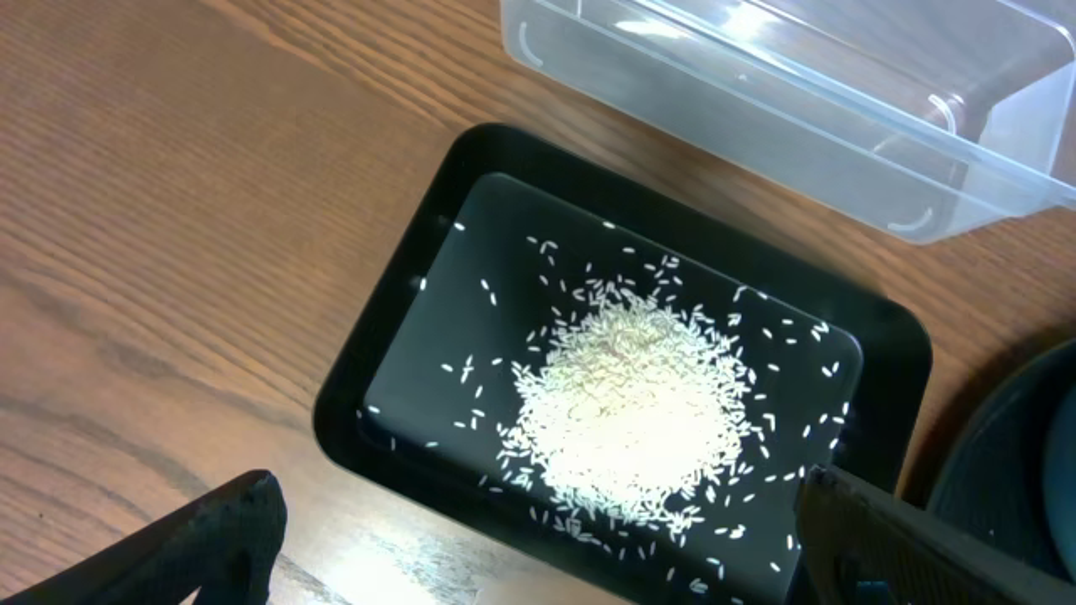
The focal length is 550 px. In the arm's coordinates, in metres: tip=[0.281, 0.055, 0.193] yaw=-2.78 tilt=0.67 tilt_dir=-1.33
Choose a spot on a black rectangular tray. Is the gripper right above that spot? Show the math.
Black rectangular tray: at (516, 192)
Going straight down, the gripper lands at: (503, 445)
Gap right in the picture ≈ 0.004 m
Gap up in the picture ≈ 0.142 m
Picture right, in the arm's axes = (cos(yaw), sin(yaw)) = (cos(-2.78), sin(-2.78)) = (-0.935, -0.354)
Picture up, in the arm's axes = (-sin(yaw), cos(yaw)) = (0.354, -0.935)
Move = gap right · picture right + gap up · picture up = 0.004 · (-0.935, -0.354) + 0.142 · (0.354, -0.935) = (0.047, -0.134) m
New position = tip + move = (0.281, 0.055) + (0.047, -0.134) = (0.328, -0.079) m
Length of the move = √(0.047² + (-0.134)²) = 0.142 m
Lined up (within 0.02 m)? 0.142 ≥ 0.02, so no
